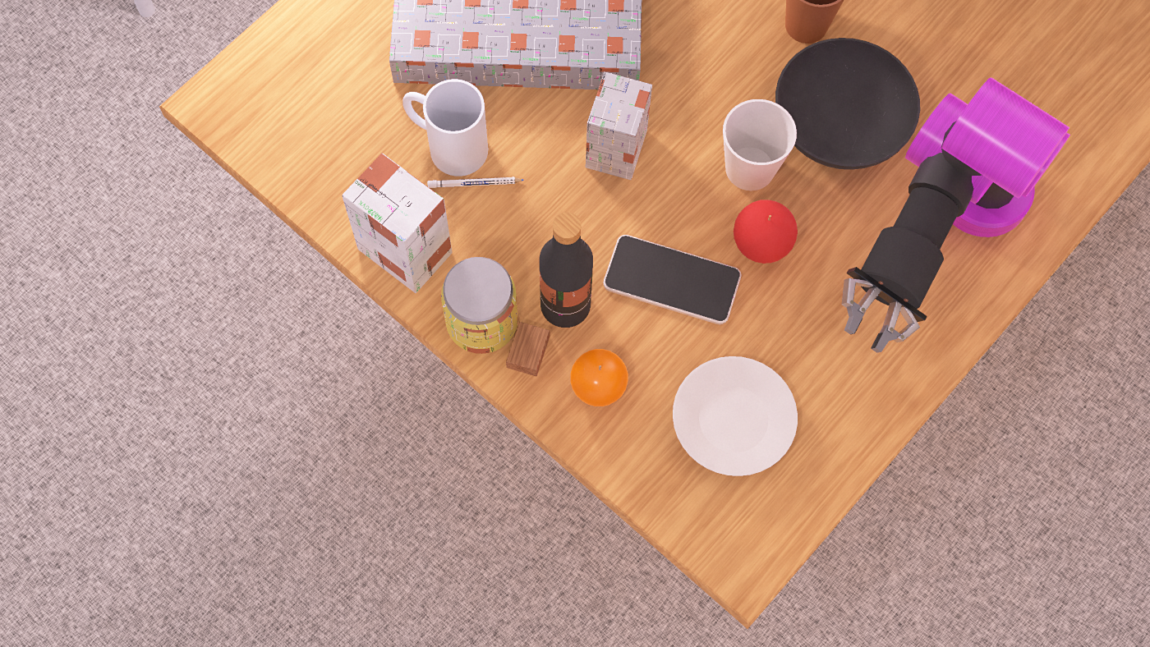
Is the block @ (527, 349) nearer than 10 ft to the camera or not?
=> yes
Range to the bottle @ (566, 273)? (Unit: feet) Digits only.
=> 5.6
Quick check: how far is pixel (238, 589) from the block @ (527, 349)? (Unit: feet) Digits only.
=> 2.6
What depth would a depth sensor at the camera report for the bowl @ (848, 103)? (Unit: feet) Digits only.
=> 6.4
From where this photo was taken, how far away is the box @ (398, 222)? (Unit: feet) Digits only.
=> 5.7
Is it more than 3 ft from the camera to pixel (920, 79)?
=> yes
